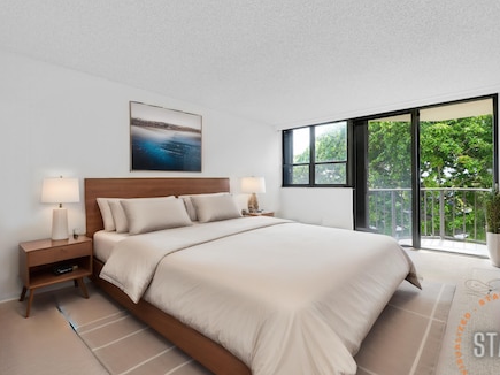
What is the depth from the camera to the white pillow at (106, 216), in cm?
299.2
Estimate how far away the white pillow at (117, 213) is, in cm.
289.1
